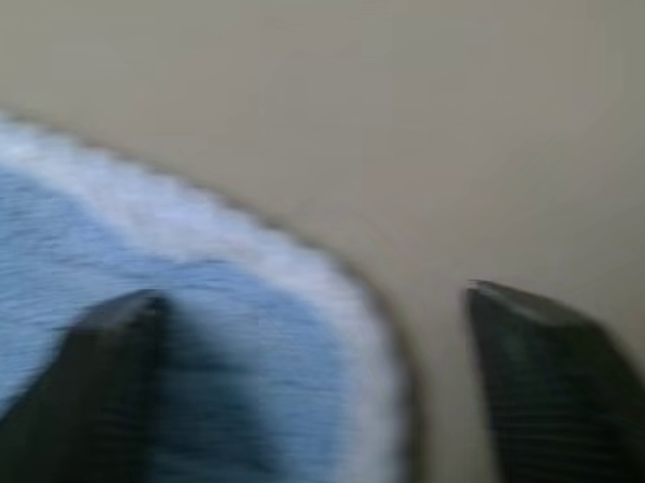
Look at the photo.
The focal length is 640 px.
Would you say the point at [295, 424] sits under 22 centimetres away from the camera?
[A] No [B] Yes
B
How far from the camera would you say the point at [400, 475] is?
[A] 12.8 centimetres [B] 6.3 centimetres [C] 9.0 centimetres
C
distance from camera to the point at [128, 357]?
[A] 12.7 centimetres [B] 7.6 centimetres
B
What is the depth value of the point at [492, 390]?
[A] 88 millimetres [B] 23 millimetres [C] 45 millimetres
A
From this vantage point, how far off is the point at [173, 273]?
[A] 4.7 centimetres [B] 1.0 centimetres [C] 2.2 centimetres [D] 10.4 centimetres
D
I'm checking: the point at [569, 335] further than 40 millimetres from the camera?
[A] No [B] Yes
B
